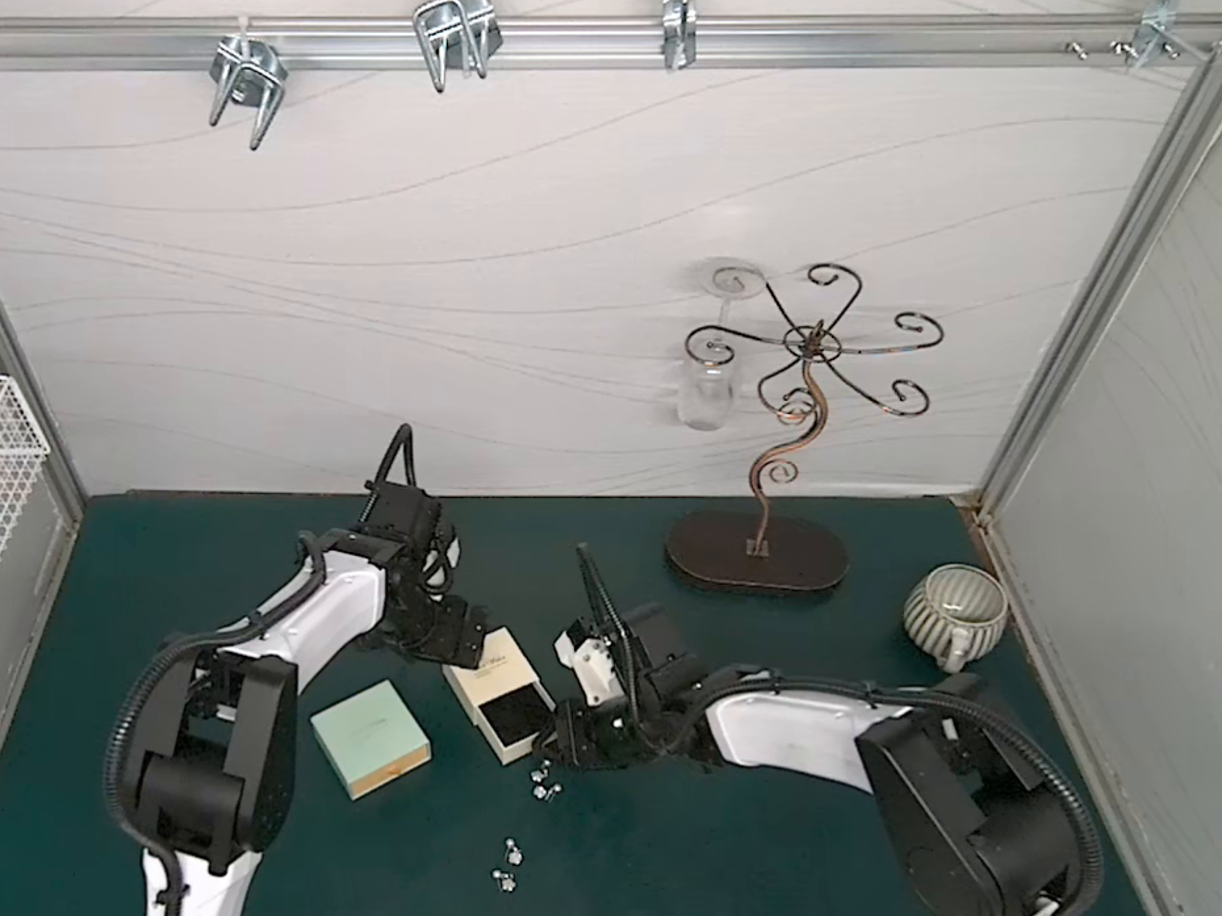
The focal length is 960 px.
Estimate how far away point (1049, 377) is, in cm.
111.1
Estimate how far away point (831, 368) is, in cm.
92.9
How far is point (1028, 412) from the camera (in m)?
1.151
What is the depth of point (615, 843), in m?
0.918
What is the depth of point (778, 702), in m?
0.692
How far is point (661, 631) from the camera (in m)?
0.818
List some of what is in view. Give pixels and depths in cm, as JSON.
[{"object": "clear glass on stand", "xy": [707, 372], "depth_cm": 105.4}, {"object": "mint green jewelry box", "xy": [373, 736], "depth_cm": 97.7}, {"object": "grey ribbed ceramic ornament", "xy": [957, 610], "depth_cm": 111.1}, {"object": "black metal jewelry stand", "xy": [756, 551], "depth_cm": 116.9}]
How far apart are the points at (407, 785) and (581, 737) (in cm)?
20.1
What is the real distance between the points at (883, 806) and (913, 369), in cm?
52.8
